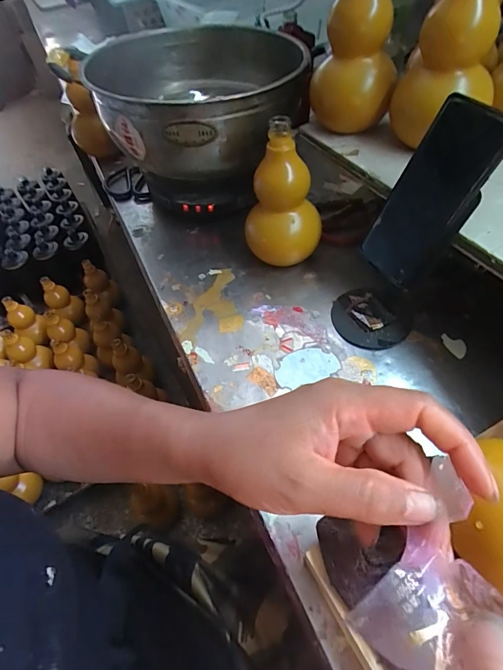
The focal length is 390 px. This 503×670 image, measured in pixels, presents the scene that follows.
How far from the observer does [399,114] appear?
0.453 m

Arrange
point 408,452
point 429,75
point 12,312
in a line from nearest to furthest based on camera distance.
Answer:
1. point 408,452
2. point 429,75
3. point 12,312

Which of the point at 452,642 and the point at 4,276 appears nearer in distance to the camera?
the point at 452,642

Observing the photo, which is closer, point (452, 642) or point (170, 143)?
point (452, 642)

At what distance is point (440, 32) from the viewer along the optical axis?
0.378m

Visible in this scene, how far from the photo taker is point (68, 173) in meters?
1.786

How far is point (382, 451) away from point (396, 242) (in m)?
0.274

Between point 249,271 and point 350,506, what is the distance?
0.414 m

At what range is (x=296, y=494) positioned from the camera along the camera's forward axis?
0.169m

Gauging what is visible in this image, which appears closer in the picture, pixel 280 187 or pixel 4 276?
pixel 280 187

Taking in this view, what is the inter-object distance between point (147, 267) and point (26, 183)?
3.653 feet

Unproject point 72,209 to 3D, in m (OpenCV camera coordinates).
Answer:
(-0.563, -0.395, 1.218)

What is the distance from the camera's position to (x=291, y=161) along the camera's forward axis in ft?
1.469

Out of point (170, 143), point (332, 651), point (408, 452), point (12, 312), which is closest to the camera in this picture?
point (408, 452)

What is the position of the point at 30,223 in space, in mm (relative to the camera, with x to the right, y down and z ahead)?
(-681, -343, 1190)

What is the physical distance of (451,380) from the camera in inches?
15.98

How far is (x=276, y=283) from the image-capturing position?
52.0 cm

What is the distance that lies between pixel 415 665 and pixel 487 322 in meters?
0.394

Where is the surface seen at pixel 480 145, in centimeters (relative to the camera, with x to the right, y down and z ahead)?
(19.1, -15.8, 32.3)

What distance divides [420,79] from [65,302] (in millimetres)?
1008

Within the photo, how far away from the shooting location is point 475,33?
37.6cm

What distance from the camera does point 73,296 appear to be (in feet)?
3.724

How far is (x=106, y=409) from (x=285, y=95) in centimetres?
44.8
